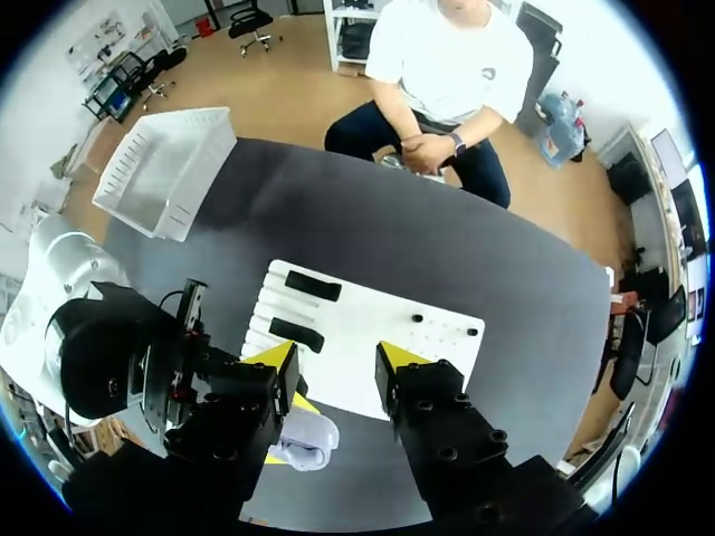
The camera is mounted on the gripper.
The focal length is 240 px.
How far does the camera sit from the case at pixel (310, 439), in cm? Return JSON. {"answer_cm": 8.4}
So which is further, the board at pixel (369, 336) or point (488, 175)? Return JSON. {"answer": "point (488, 175)"}
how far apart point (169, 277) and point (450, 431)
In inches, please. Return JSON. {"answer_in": 16.5}
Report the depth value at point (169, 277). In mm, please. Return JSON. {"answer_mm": 316}
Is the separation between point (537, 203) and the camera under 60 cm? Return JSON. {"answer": false}
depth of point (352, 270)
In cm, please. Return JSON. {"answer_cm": 30.4}
